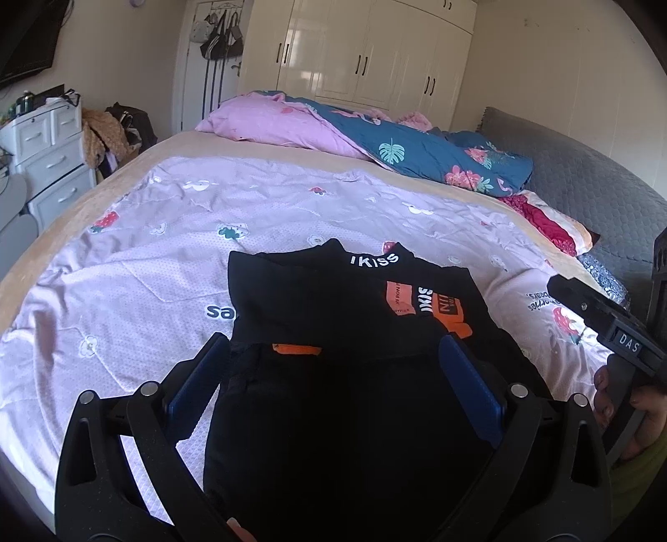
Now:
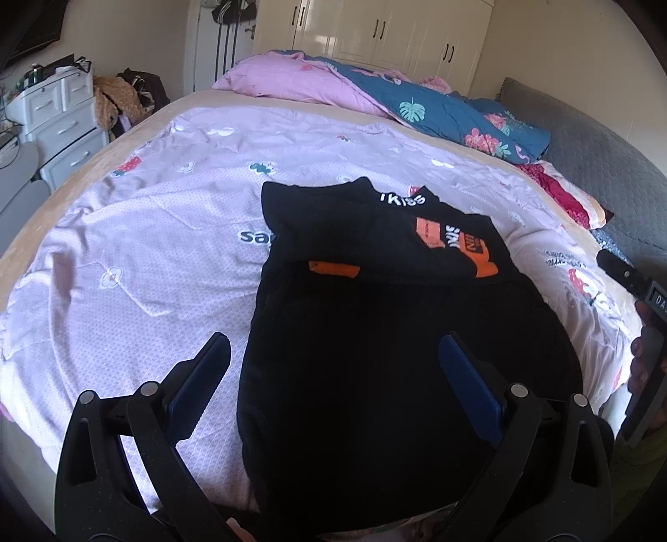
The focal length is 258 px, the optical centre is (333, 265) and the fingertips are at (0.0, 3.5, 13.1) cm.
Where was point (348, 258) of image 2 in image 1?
[311, 337]
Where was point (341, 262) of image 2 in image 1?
[304, 342]
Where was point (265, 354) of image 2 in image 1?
[227, 439]
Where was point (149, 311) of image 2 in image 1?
[123, 386]
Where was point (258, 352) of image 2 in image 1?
[220, 438]
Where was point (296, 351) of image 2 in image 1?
[255, 436]
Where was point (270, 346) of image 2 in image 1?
[230, 432]
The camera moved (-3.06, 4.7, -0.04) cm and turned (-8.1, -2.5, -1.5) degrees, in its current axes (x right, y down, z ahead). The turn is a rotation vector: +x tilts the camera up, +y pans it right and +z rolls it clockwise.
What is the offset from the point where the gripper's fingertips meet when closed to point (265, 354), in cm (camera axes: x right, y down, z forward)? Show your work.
Match in image 1: (227, 439)
Lens distortion: too large to triangulate
Estimated depth ≈ 17.9 cm
Right of the camera ≈ -5.1 cm
Down from the camera ≈ 6.6 cm
Offset = (right, down, depth) - fingertips = (-5.1, 6.6, 17.9) - (0.0, 3.5, 13.1) = (-5.1, 3.1, 4.8) cm
Would the fingertips close on that exact spot? no
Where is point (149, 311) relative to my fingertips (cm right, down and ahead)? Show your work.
Match in image 1: (123, 386)
Lens distortion: too large to triangulate
Estimated depth ≈ 19.8 cm
Right of the camera ≈ -17.7 cm
Down from the camera ≈ 4.4 cm
Offset = (right, down, depth) - fingertips = (-17.7, 4.4, 19.8) - (0.0, 3.5, 13.1) = (-17.7, 0.9, 6.7) cm
Would the fingertips close on that exact spot? no
